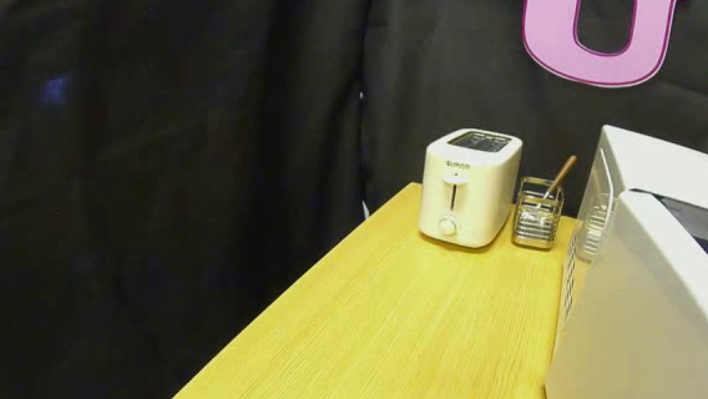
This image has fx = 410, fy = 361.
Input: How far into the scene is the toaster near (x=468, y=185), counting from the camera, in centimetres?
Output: approximately 55.4cm
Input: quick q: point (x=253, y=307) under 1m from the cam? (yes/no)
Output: yes
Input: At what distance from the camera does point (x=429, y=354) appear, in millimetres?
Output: approximately 391mm
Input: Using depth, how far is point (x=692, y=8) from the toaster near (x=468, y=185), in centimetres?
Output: approximately 56.1cm
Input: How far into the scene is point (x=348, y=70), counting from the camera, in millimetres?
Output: approximately 769mm
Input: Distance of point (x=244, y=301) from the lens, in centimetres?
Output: approximately 67.5cm
